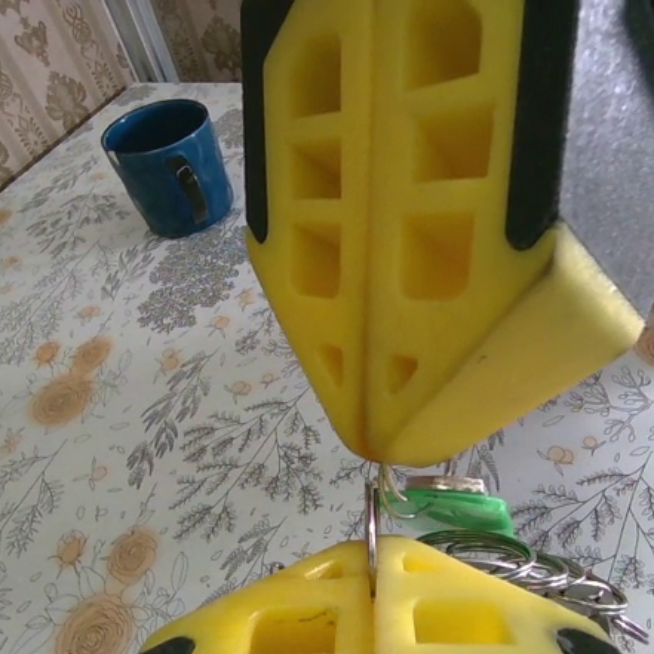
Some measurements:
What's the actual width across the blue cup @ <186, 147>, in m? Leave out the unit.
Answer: 0.082
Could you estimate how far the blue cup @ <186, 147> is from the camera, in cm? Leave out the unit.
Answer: 44.5
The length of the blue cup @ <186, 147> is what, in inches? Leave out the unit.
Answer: 4.5
